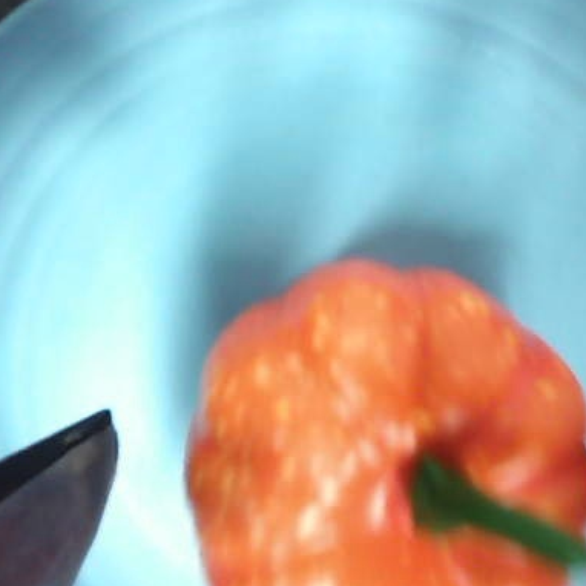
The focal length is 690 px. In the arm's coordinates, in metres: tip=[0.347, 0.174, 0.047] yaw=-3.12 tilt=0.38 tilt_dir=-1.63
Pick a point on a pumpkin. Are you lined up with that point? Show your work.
Pumpkin: at (387, 451)
Where the gripper would land: (361, 429)
Offset right in the picture ≈ 0.003 m
Offset up in the picture ≈ 0.000 m
Picture right, in the arm's axes = (cos(yaw), sin(yaw)) = (cos(-3.12), sin(-3.12)) = (-1.000, -0.022)
Picture up, in the arm's axes = (-sin(yaw), cos(yaw)) = (0.022, -1.000)
Move = offset right × picture right + offset up × picture up = 0.003 × (-1.000, -0.022) + 0.000 × (0.022, -1.000) = (-0.003, 0.000) m
Target = tip + move = (0.347, 0.174) + (-0.003, 0.000) = (0.344, 0.174) m
Length of the move = √((-0.003)² + 0.000²) = 0.003 m
Lined up (within 0.02 m)? 0.003 < 0.02, so yes
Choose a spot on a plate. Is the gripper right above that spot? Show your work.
Plate: at (318, 114)
Where the gripper would land: (361, 429)
Offset right in the picture ≈ -0.011 m
Offset up in the picture ≈ 0.069 m
Picture right, in the arm's axes = (cos(yaw), sin(yaw)) = (cos(-3.12), sin(-3.12)) = (-1.000, -0.022)
Picture up, in the arm's axes = (-sin(yaw), cos(yaw)) = (0.022, -1.000)
Move = offset right × picture right + offset up × picture up = -0.011 × (-1.000, -0.022) + 0.069 × (0.022, -1.000) = (0.013, -0.069) m
Target = tip + move = (0.347, 0.174) + (0.013, -0.069) = (0.360, 0.105) m
Length of the move = √(0.013² + (-0.069)²) = 0.070 m
Lined up (within 0.02 m)? 0.070 ≥ 0.02, so no
